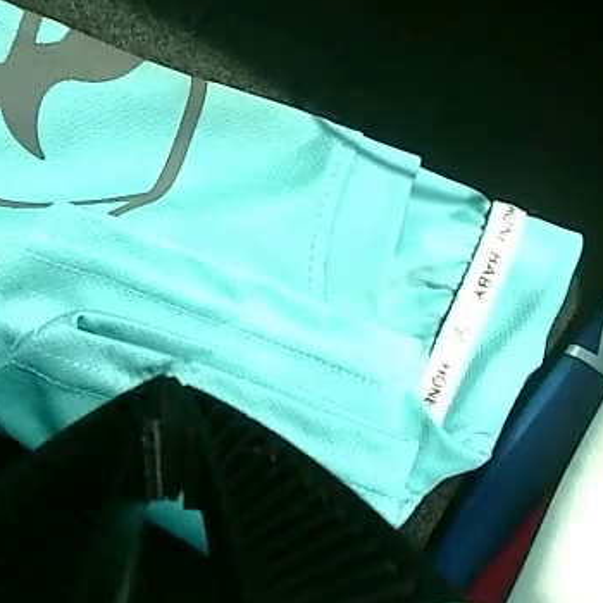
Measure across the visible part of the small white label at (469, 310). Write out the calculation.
Real span ~ 6.8 cm
Edges: (428, 411), (513, 206)
Apparent span = sqrt((513 - 428)**2 + (411 - 206)**2) = 222 px
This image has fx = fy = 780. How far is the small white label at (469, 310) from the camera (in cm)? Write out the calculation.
Depth = focal length * real span / apparent span = 780 * 6.8 / 222 = 23.9 cm
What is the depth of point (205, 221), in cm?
22.7
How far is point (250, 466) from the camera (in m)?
0.112
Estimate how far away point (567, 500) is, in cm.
21.1
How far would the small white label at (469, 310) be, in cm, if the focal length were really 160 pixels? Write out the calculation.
Depth = focal length * real span / apparent span = 160 * 6.8 / 222 = 4.9 cm
